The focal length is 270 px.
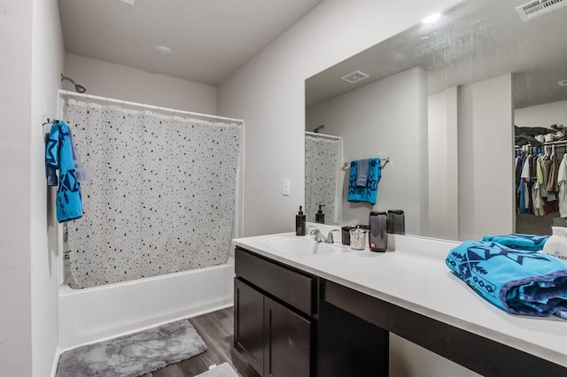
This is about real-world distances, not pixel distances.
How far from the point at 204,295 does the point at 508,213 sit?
240 cm

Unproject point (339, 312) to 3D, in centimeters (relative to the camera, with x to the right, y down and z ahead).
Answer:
(25, 56, 123)

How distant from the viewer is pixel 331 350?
1207 millimetres

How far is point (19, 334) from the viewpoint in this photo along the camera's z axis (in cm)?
96

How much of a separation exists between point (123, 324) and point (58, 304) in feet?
1.56

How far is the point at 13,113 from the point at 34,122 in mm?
176

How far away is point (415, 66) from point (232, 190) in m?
1.96

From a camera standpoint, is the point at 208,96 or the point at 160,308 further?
the point at 208,96

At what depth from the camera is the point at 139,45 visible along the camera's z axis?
2.52m

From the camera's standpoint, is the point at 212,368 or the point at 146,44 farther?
the point at 146,44

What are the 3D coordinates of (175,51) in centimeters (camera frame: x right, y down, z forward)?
(-104, -132, 262)

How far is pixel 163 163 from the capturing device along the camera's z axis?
8.00ft

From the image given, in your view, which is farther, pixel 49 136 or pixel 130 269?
pixel 130 269

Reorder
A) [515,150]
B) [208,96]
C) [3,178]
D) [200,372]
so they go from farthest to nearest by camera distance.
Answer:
[208,96] > [200,372] > [515,150] > [3,178]

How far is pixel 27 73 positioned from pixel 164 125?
1.41 meters

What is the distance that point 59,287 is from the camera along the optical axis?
2.08m

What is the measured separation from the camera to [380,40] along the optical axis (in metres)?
1.55

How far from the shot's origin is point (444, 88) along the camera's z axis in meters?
1.33

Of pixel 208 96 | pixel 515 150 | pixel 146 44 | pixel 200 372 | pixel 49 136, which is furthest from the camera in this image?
pixel 208 96

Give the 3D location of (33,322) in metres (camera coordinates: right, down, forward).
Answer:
(-0.97, 0.52, 1.06)

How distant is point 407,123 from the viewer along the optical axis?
1472mm

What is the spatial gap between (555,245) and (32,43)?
81.4 inches

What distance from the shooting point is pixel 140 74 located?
306 cm
